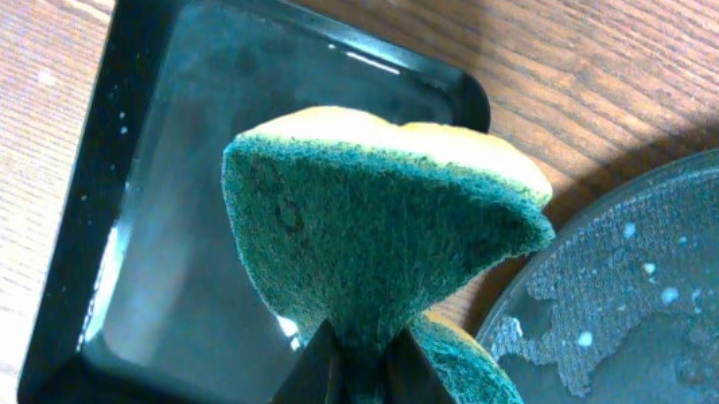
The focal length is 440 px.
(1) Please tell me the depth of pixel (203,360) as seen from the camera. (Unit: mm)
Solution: approximately 284 mm
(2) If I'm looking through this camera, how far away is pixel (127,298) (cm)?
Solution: approximately 27.6 cm
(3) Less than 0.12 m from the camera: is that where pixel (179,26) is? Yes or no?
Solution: no
